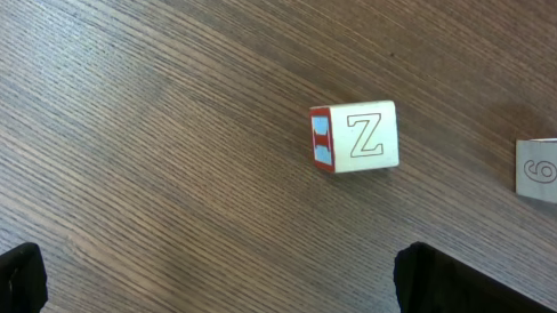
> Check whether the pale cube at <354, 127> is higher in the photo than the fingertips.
Yes.
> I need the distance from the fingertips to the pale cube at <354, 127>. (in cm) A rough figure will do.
About 10 cm.
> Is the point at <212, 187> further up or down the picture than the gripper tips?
Up.
